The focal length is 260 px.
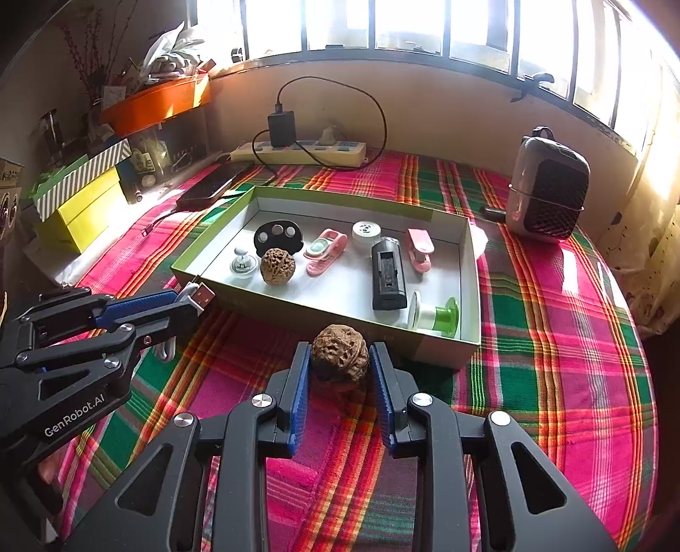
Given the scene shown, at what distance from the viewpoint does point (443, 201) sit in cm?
33.1

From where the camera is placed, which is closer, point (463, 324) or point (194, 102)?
point (463, 324)

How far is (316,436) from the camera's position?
5.41 inches

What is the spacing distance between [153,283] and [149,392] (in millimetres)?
127

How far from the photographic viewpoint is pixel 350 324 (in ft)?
0.52

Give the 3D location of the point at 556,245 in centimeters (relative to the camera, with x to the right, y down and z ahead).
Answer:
(30.9, -5.6, 27.0)

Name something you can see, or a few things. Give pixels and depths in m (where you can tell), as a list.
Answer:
- walnut (339,355): 0.103 m
- box (470,340)

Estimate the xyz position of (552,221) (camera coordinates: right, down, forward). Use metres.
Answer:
(0.265, -0.078, 0.235)

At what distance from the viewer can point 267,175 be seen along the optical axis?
399 mm

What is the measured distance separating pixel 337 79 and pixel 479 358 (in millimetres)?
521

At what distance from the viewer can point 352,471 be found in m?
0.12

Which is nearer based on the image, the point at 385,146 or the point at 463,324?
the point at 463,324

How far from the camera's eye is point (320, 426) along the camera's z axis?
142mm

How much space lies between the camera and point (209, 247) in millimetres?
232

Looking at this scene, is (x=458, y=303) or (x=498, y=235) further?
(x=498, y=235)

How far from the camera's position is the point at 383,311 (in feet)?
0.65

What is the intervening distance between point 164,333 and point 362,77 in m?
0.52

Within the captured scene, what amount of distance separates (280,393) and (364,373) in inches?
1.53
